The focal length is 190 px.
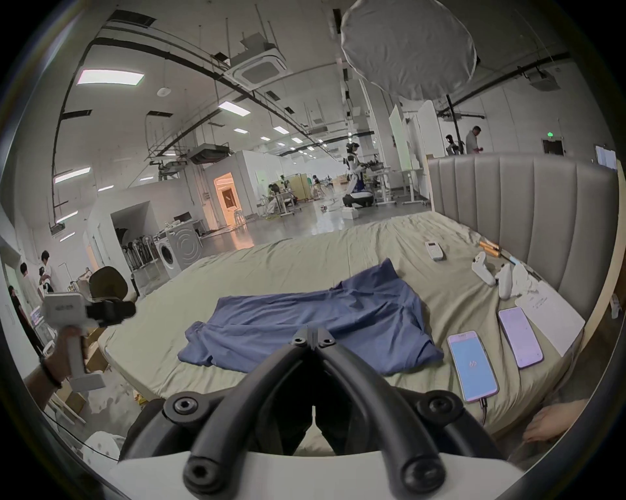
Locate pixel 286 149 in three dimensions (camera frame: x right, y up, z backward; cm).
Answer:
(-117.8, 438.2, -721.2)

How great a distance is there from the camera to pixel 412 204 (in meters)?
3.383

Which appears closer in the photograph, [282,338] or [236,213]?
[282,338]

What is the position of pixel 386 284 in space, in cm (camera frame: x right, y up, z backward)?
(21.5, -10.0, -51.2)

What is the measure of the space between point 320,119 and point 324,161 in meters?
2.052

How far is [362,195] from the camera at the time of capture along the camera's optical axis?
3.937 meters

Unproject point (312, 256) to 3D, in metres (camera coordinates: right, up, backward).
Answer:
(-0.005, -0.030, -0.870)

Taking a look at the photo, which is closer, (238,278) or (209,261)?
(238,278)

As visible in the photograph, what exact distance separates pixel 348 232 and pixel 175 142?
6.545m

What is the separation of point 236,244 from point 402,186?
500.6 centimetres

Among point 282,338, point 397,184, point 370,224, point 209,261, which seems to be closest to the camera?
point 282,338

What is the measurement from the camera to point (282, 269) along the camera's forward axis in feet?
2.695

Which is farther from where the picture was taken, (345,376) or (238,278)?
(238,278)

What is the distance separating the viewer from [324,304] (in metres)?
0.518

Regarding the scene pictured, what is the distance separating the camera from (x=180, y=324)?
0.556m

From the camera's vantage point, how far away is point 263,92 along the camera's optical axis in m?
5.292

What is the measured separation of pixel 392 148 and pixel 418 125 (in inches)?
101.53

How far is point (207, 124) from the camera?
5.617 meters

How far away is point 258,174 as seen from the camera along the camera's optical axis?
7114 mm

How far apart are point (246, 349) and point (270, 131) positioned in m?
8.496

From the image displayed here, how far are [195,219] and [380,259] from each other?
826.7 cm

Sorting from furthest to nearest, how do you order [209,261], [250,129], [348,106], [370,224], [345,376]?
[250,129]
[348,106]
[209,261]
[370,224]
[345,376]

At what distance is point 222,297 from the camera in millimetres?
699
